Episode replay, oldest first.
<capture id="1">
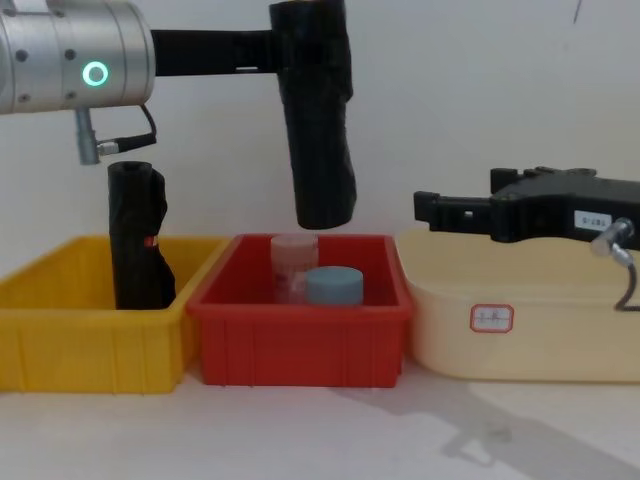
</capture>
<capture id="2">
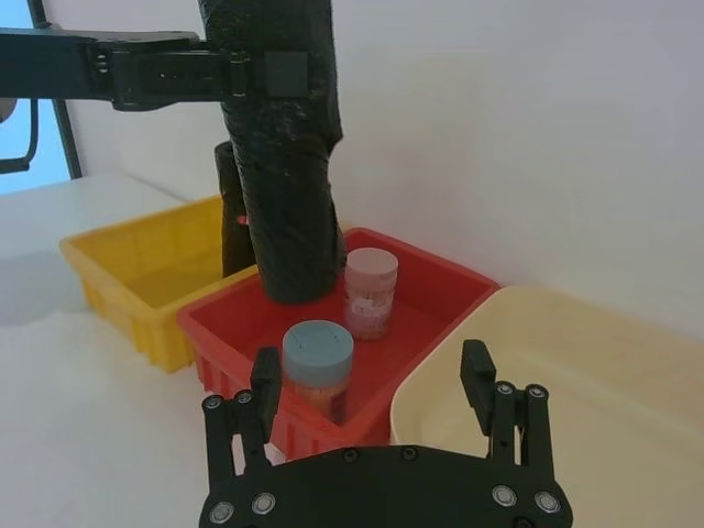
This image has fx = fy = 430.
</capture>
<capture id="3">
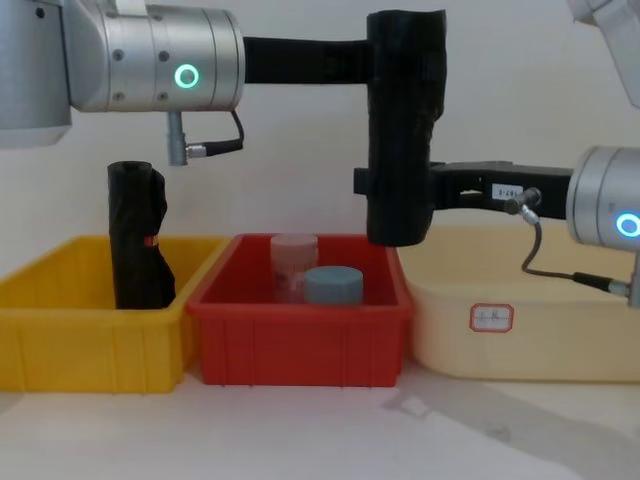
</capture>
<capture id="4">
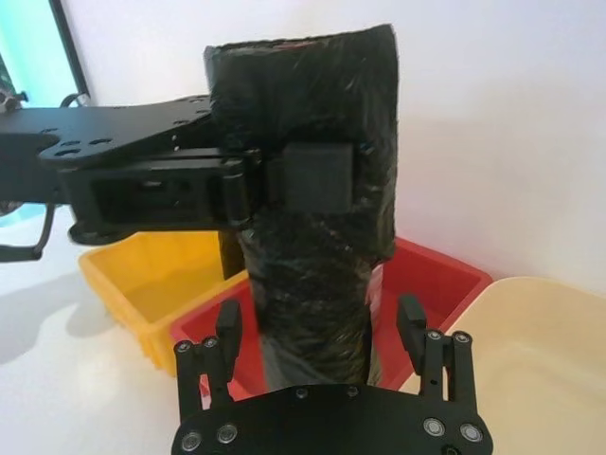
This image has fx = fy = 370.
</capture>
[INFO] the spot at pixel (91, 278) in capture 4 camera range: 37.7 cm
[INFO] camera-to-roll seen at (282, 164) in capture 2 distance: 20.8 cm
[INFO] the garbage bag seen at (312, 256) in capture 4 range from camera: 13.7 cm
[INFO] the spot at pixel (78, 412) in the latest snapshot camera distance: 32.5 cm
